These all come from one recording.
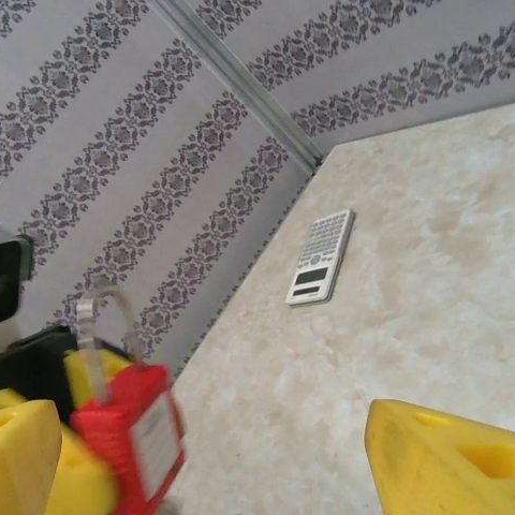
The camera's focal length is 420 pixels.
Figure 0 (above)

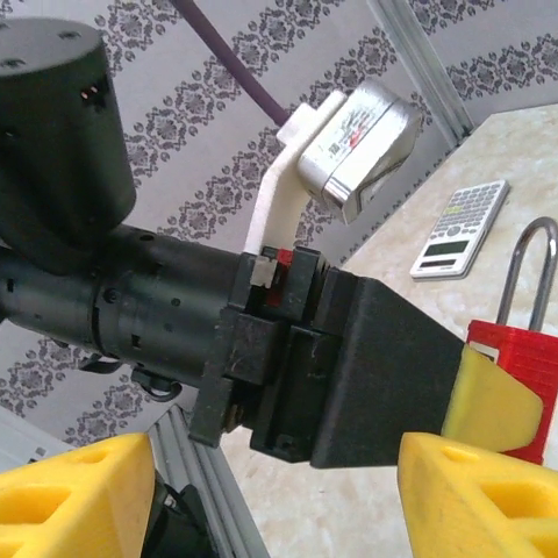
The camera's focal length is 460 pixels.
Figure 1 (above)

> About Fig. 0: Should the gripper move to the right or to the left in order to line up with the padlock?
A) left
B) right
A
